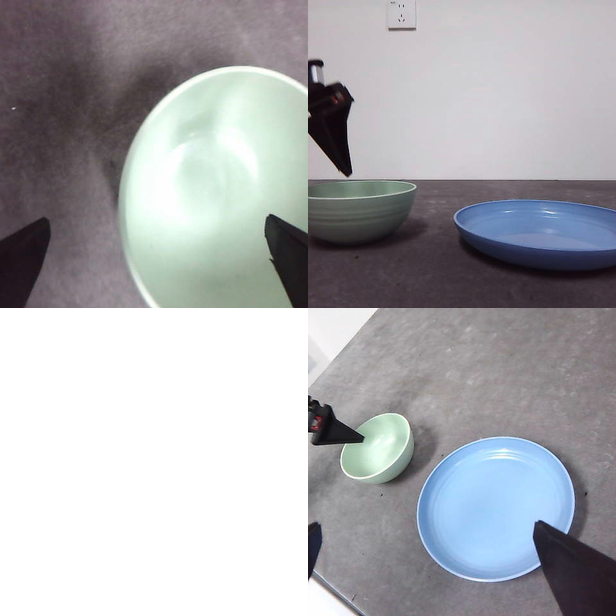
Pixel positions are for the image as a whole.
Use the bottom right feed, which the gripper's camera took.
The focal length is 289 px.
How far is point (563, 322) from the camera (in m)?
0.527
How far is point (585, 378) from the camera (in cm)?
43.7
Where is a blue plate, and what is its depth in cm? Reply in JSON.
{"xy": [495, 508], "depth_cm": 37.9}
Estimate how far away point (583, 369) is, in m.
0.449
